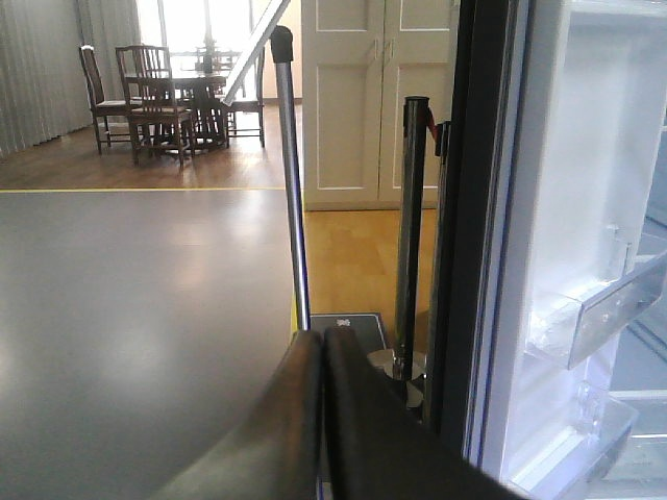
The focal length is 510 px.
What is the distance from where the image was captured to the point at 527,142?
0.526 m

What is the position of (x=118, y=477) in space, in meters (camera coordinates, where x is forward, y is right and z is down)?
(1.253, -0.489, 0.603)

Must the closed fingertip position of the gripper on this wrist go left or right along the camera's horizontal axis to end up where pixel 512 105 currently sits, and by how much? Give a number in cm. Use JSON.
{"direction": "right", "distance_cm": 19.1}

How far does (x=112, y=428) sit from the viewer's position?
141.4 centimetres

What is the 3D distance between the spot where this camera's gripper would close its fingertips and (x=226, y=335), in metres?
1.811

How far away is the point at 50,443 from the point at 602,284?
1451mm

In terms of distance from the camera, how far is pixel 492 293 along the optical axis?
58.4 cm

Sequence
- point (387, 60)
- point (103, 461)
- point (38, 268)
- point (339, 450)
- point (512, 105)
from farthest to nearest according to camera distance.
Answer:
point (387, 60), point (38, 268), point (103, 461), point (512, 105), point (339, 450)

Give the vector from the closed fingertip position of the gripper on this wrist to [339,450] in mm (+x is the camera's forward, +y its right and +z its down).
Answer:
(-54, 2, -2)

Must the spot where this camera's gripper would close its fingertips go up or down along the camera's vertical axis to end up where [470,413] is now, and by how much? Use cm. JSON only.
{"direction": "down", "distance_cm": 19.6}

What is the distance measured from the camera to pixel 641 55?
0.654 meters

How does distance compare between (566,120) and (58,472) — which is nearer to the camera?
(566,120)

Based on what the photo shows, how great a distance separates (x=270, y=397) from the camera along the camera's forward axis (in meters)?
0.083

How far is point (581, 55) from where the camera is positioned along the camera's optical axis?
571 mm

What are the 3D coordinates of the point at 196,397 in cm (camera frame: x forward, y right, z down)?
(153.4, -37.0, 50.4)

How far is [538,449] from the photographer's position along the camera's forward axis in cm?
78.1

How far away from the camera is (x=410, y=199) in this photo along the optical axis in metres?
1.330

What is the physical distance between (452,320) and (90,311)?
1789 mm

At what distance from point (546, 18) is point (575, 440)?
2.212 ft

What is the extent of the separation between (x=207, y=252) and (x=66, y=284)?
65.6cm

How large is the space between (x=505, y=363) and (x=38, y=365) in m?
1.607

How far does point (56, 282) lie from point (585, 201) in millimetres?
2256

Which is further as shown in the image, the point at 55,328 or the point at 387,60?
the point at 387,60

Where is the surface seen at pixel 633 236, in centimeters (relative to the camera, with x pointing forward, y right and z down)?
(73.8, 44.2, 1.3)

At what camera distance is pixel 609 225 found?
736 millimetres

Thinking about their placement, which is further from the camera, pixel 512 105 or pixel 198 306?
pixel 198 306

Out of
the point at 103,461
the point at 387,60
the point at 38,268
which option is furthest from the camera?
the point at 387,60
